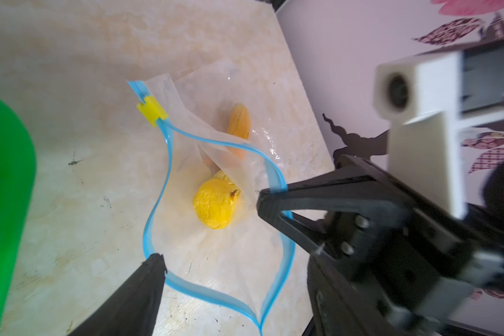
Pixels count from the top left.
Relative to the end effector, the larger yellow fruit at column 216, row 197 falls on the left.
The along-axis distance from the fingertips to the larger yellow fruit at column 216, row 197 works out to 0.123 m.
